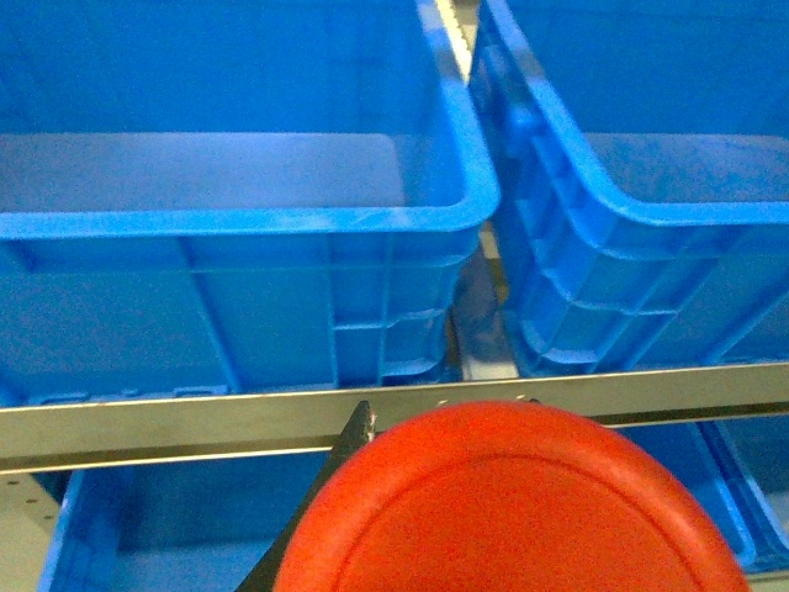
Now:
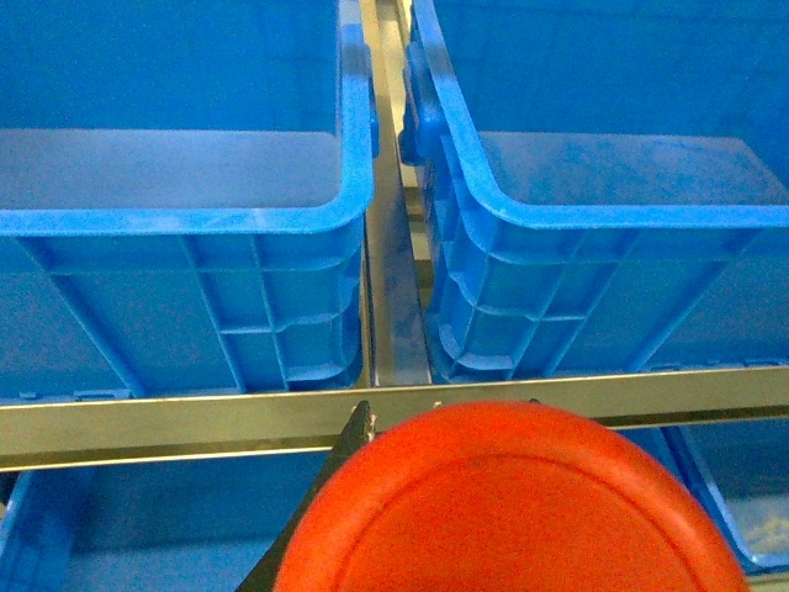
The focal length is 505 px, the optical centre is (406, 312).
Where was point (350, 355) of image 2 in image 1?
[442, 351]
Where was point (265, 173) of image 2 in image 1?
[326, 174]
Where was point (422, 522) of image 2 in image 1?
moved
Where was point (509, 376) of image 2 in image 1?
[592, 370]
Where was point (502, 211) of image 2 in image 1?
[623, 209]
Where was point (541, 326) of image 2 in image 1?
[633, 320]
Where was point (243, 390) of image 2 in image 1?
[338, 385]
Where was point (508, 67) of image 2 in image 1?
[563, 68]
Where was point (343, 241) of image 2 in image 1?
[465, 238]
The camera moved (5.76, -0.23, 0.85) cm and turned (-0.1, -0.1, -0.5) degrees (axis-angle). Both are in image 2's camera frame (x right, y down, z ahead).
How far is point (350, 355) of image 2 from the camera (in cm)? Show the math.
Same point in image 1: (442, 351)
Lens distortion: small
Corrected for the turn = (442, 351) rotated by (0.1, 0.1, 0.5) degrees = (443, 350)
Shift in x = 443 - 350 = 93 px
Pixels from centre = 443 - 406 = 37 px
Depth = (focal length * move right - pixels from centre * move ahead) / shift = (505 * 5.76 - 37 * 0.85) / 93 = (2908.8 - 31.45) / 93 = 2877.35 / 93 = 30.9 cm
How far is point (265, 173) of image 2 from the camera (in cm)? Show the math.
Same point in image 1: (326, 174)
Lens distortion: small
Corrected for the turn = (326, 174) rotated by (0.1, 0.1, 0.5) degrees = (328, 172)
Shift in x = 328 - 265 = 63 px
Pixels from centre = 328 - 406 = -78 px
Depth = (focal length * move right - pixels from centre * move ahead) / shift = (505 * 5.76 - (-78) * 0.85) / 63 = (2908.8 - (-66.3)) / 63 = 2975.1 / 63 = 47.2 cm
